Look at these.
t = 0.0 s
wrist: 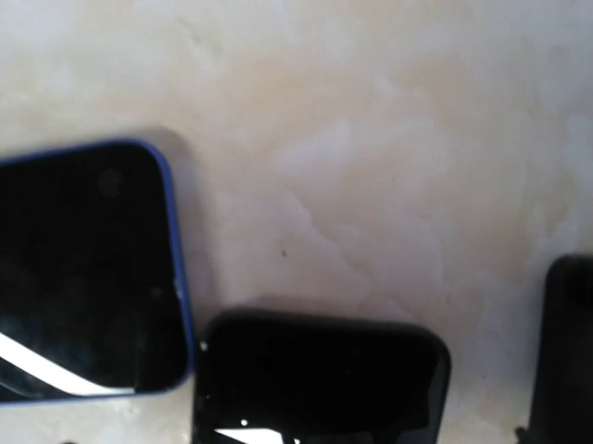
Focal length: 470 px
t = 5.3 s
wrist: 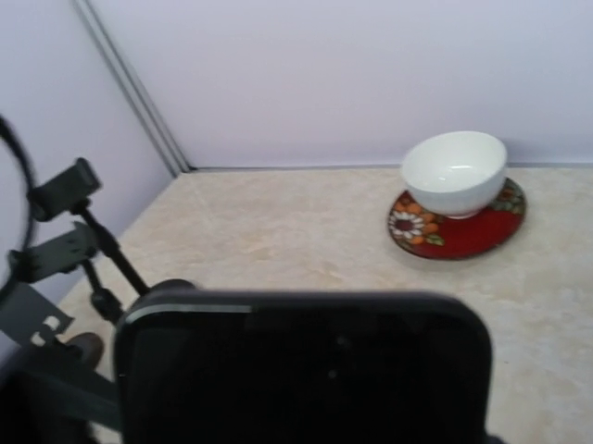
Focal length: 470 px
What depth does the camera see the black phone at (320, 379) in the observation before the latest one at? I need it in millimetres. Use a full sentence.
The camera is separated from the black phone at (320, 379) in the observation before the latest one by 127 millimeters.
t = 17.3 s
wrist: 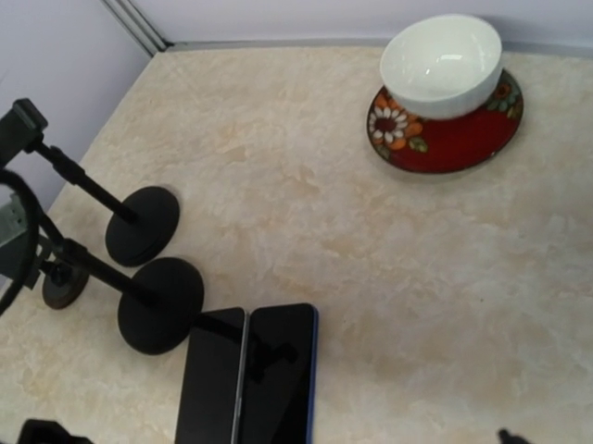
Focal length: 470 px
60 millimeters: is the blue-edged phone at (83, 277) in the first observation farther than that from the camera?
Yes.
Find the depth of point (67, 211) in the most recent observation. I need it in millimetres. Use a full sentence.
Looking through the camera, point (67, 211) in the most recent observation is about 700 millimeters away.
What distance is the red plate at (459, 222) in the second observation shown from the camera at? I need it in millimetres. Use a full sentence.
The distance from the camera to the red plate at (459, 222) in the second observation shown comes out to 520 millimeters.
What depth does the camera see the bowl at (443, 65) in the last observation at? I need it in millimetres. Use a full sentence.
The bowl at (443, 65) in the last observation sits 460 millimeters from the camera.
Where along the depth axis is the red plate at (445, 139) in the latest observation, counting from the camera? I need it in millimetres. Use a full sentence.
The red plate at (445, 139) in the latest observation has a depth from the camera of 452 millimeters.
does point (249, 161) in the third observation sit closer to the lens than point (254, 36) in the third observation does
Yes.
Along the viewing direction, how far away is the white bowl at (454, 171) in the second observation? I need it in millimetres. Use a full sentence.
The white bowl at (454, 171) in the second observation appears at a camera distance of 542 millimeters.
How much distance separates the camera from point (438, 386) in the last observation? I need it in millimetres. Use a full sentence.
Point (438, 386) in the last observation sits 349 millimeters from the camera.
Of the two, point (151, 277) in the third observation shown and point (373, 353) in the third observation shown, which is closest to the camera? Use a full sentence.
Of point (151, 277) in the third observation shown and point (373, 353) in the third observation shown, the camera is closer to point (373, 353) in the third observation shown.
